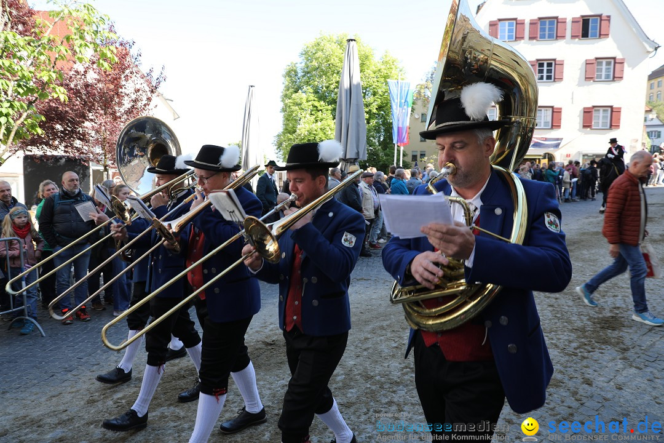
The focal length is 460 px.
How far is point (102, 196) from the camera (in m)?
4.090
